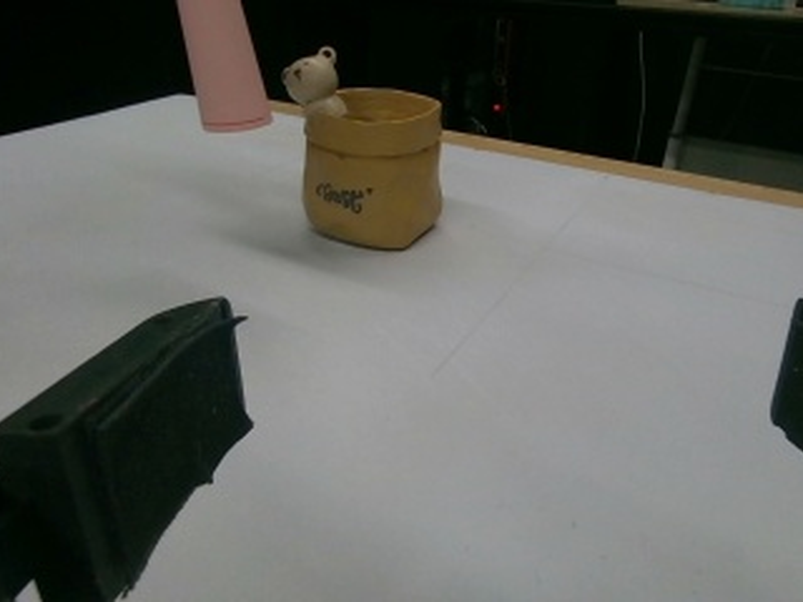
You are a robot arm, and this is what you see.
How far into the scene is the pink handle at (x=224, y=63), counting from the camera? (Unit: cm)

23.5

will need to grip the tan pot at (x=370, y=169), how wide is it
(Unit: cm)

7.7

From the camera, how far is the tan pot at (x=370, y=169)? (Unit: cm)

29.5

